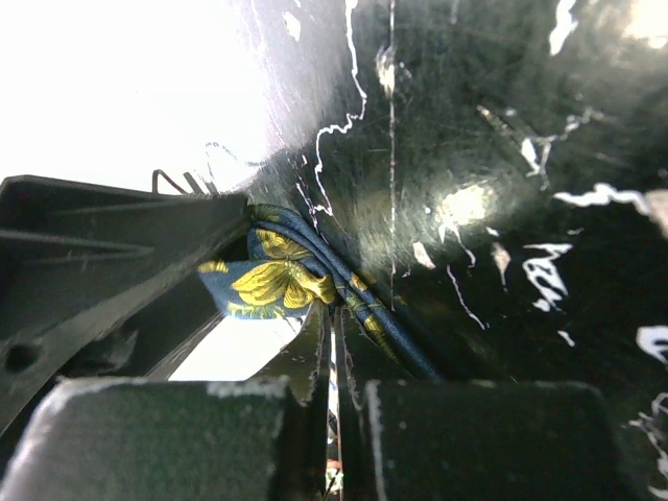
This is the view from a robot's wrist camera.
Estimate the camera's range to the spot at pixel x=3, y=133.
0.570 metres
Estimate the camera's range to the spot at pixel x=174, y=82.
0.232 metres
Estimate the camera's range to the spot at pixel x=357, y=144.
0.078 metres
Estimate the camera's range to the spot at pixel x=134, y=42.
0.295 metres
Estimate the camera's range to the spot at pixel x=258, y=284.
0.143 metres
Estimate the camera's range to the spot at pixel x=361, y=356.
0.091 metres
